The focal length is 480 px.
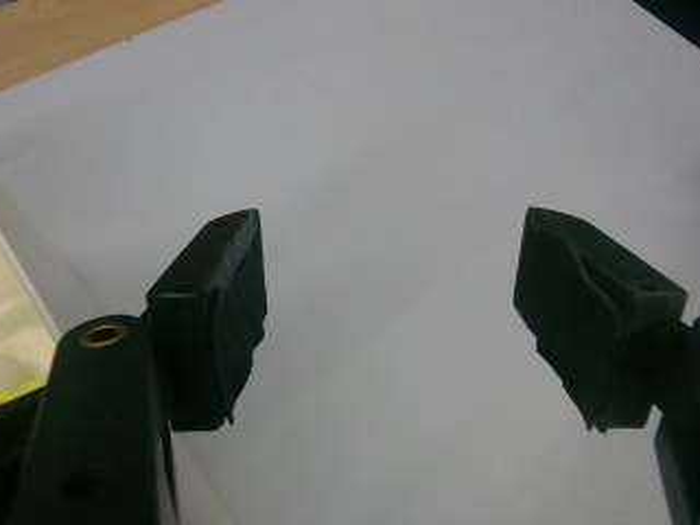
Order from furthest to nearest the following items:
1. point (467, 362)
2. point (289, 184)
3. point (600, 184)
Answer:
1. point (600, 184)
2. point (289, 184)
3. point (467, 362)

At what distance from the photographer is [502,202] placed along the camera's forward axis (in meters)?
0.322

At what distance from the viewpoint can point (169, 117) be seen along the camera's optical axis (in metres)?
0.314

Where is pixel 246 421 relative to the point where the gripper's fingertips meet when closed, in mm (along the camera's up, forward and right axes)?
(-86, 135, -60)

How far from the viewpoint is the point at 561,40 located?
1.312 ft

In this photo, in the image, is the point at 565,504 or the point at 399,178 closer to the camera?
the point at 565,504

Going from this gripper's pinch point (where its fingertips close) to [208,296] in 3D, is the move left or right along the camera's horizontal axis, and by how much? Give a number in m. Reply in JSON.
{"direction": "left", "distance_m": 0.029}

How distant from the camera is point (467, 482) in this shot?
0.802ft

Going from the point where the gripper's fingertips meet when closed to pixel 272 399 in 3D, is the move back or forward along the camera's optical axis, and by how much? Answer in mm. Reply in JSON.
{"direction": "forward", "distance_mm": 141}

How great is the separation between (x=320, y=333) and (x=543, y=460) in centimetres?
14.0

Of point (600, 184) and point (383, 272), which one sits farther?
point (600, 184)

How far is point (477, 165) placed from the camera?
1.089 ft

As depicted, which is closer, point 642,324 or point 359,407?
point 642,324

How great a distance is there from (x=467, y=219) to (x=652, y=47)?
27.0cm

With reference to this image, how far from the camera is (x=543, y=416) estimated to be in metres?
0.264

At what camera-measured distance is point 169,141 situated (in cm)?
30.6

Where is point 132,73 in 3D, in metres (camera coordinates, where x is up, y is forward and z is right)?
(0.129, 0.325, -0.148)

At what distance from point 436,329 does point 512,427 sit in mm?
68

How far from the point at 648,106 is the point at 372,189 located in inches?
9.89

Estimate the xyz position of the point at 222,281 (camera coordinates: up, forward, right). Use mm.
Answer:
(-3, 81, -22)

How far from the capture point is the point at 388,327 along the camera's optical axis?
27.4 centimetres

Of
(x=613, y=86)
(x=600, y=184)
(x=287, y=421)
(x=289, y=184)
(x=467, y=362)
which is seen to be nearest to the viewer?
(x=287, y=421)

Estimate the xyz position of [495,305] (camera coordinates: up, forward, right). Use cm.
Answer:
(-2.6, 28.9, 8.9)

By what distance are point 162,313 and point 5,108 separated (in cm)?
31.2

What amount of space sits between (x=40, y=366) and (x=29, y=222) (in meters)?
0.082

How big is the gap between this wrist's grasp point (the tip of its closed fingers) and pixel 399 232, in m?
0.195

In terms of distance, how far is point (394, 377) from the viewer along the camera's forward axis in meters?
0.263
